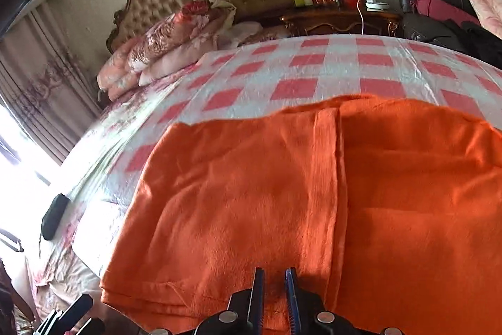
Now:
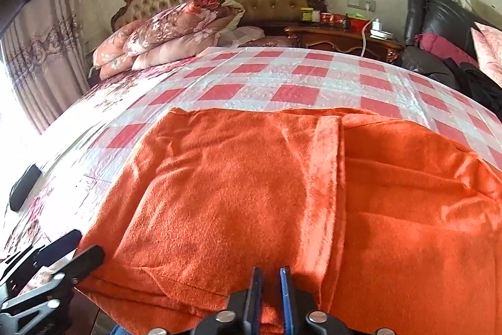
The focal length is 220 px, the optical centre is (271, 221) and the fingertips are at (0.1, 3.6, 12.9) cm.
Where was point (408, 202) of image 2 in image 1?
[414, 190]
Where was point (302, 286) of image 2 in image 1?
[308, 287]
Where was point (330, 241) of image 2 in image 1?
[331, 242]
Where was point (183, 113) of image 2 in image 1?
[187, 129]
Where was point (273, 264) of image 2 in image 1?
[277, 268]
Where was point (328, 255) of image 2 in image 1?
[330, 257]
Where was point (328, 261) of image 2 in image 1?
[331, 263]
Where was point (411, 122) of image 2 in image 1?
[411, 100]
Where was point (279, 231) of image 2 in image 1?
[282, 237]
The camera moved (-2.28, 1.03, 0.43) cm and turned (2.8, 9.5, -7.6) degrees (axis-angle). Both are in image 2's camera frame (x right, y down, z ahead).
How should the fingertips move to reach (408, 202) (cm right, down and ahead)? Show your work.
In image 1: (414, 190)
Lens distortion: noticeable, but triangulation still works here
With the camera's turn undone = (414, 190) rotated by (-2.8, -9.5, 7.6) degrees = (368, 218)
Parallax in x = 368 - 408 = -40 px
Pixels from centre = 368 - 271 = 97 px
Depth = (focal length * move right - pixels from centre * move ahead) / parallax = (220 * (-2.28) - 97 * 0.43) / (-40) = (-501.6 - 41.71) / (-40) = -543.31 / (-40) = 13.6 cm
Right of the camera: about 9.9 cm
Down from the camera: about -1.4 cm
Offset = (right, down, depth) - fingertips = (9.9, -1.4, 13.6) - (0.1, 3.6, 12.9) = (9.8, -5.0, 0.7) cm
Would closing now pinch that exact spot? no
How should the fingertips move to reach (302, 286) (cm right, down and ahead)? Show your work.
In image 1: (308, 287)
Lens distortion: small
With the camera's turn undone = (308, 287) rotated by (-2.8, -9.5, 7.6) degrees = (262, 300)
Parallax in x = 262 - 302 = -40 px
Pixels from centre = 262 - 271 = -9 px
Depth = (focal length * move right - pixels from centre * move ahead) / parallax = (220 * (-2.28) - (-9) * 0.43) / (-40) = (-501.6 - (-3.87)) / (-40) = -497.73 / (-40) = 12.4 cm
Right of the camera = (x - centre x) * depth / focal length = (302 - 271) * 12.4 / 220 = 1.7 cm
Down from the camera = (y - centre y) * depth / focal length = (286 - 221) * 12.4 / 220 = 3.7 cm
Offset = (right, down, depth) - fingertips = (1.7, 3.7, 12.4) - (0.1, 3.6, 12.9) = (1.6, 0.1, -0.5) cm
Would closing now pinch that exact spot? yes
